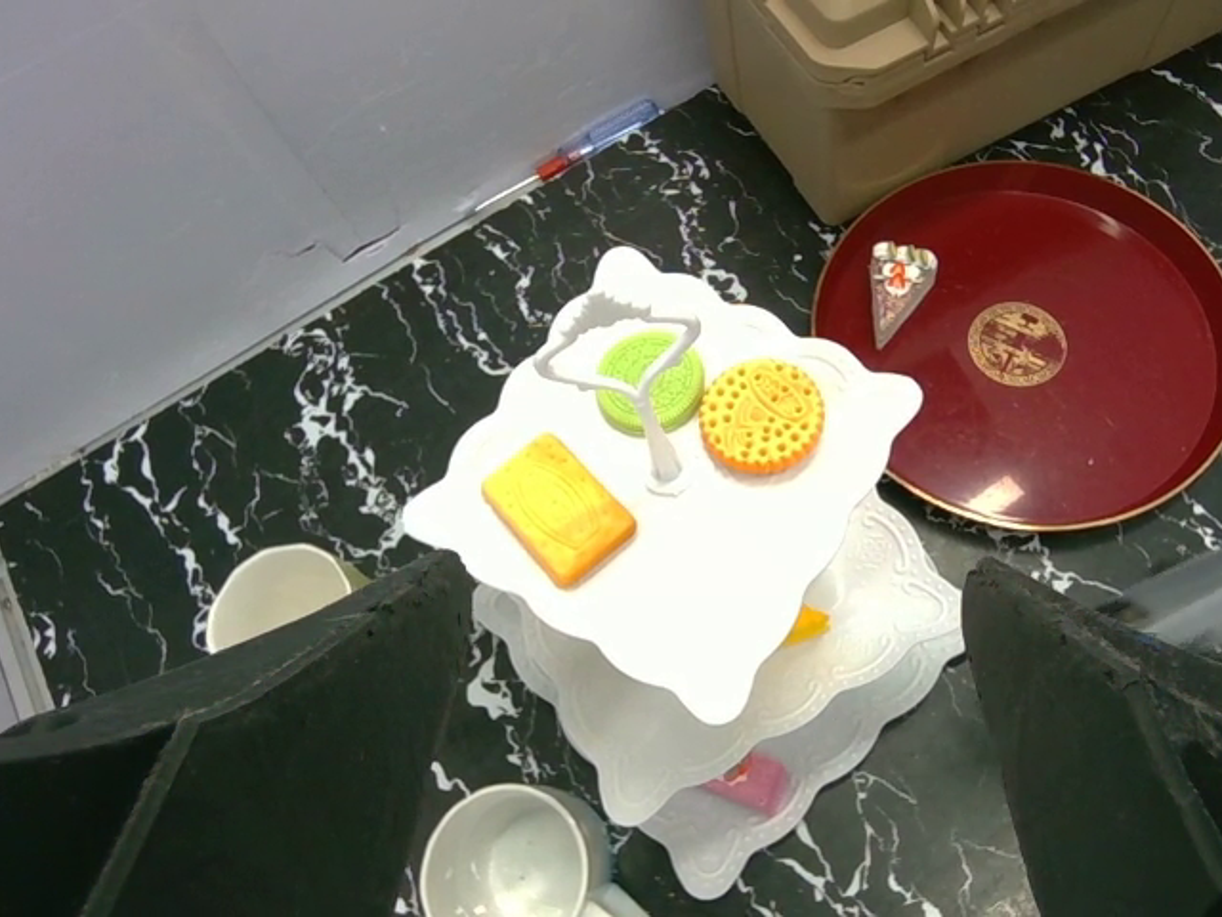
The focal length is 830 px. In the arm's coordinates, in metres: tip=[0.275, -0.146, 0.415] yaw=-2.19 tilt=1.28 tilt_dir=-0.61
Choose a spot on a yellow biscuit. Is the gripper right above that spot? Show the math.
Yellow biscuit: pixel (554, 505)
Spot straight below the gripper: (740, 679)
Gap right in the image ≈ -0.068 m
Gap up in the image ≈ 0.064 m
Image right, in the arm's axes = (cos(yaw), sin(yaw)) = (cos(-2.19), sin(-2.19)) = (-0.580, -0.814)
Image up, in the arm's axes = (-sin(yaw), cos(yaw)) = (0.814, -0.580)
Move = gap right × image right + gap up × image up = -0.068 × (-0.580, -0.814) + 0.064 × (0.814, -0.580) = (0.092, 0.018) m
Goal = tip + move = (0.275, -0.146) + (0.092, 0.018) = (0.367, -0.128) m
Distance to move = √(0.092² + 0.018²) = 0.094 m
Lined up (within 0.02 m)? 0.094 ≥ 0.02, so no
